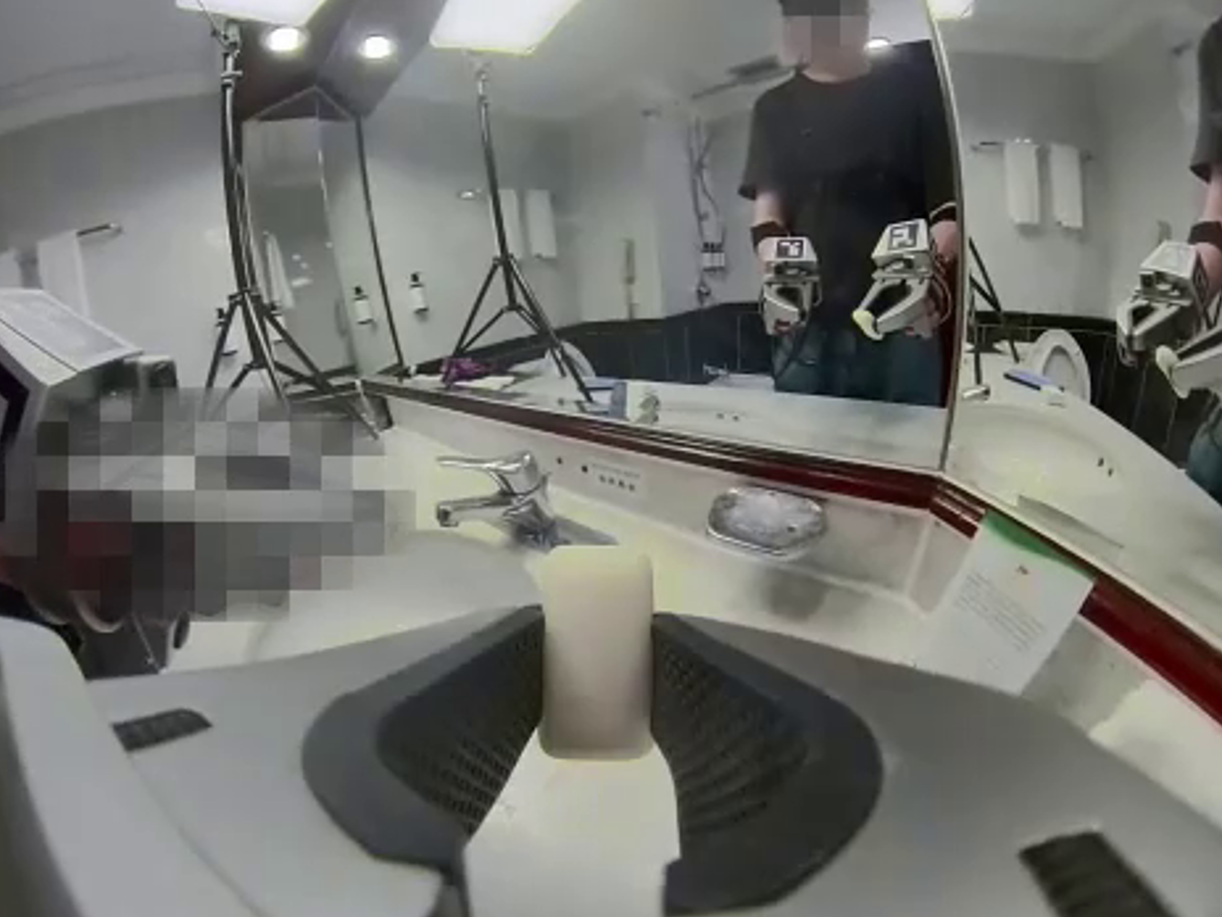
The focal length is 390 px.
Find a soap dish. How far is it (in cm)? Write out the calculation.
Pixel: (765, 517)
Endpoints: (709, 510), (823, 533)
Apparent size = sqrt((823 - 709)**2 + (533 - 510)**2) = 116 px
Actual size ~ 10.7 cm
Depth = focal length * actual size / apparent size = 390 * 10.7 / 116 = 36.0 cm
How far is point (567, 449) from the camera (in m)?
0.58
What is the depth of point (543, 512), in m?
0.52
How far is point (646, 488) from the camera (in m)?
0.50
